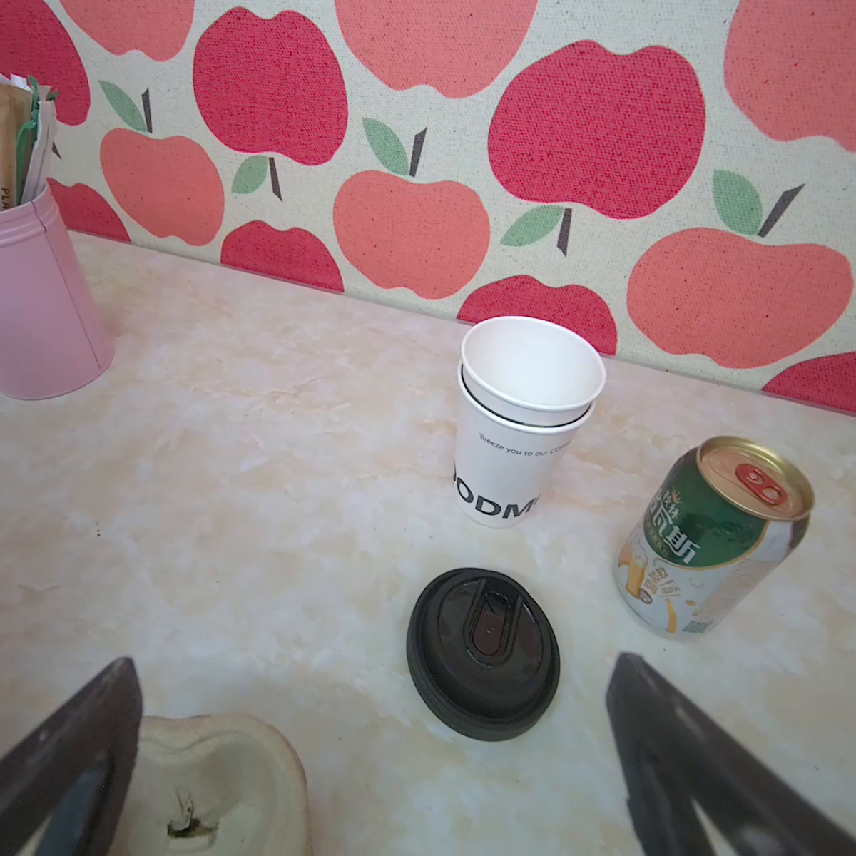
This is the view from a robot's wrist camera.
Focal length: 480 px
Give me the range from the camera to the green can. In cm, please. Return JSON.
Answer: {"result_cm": 24.5}
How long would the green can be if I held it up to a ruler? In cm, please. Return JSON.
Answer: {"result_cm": 11.9}
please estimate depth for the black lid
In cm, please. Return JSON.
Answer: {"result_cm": 27.6}
